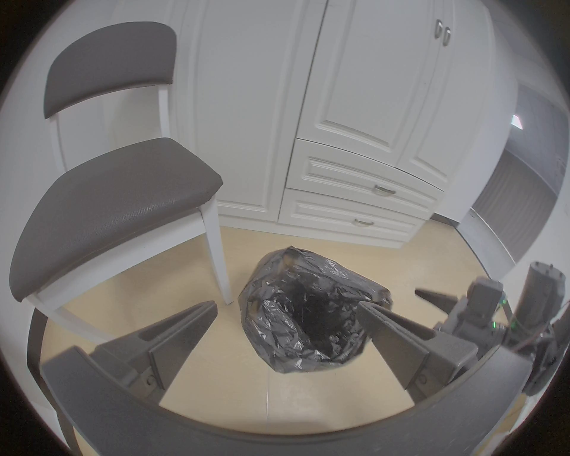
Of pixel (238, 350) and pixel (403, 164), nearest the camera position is pixel (238, 350).
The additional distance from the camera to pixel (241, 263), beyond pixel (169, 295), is 6.6 inches.
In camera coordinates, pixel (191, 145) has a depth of 17.5 inches.
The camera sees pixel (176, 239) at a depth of 7.8 inches.
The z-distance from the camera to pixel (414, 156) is 17.7 inches.
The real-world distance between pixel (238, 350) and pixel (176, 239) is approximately 15.3 inches.
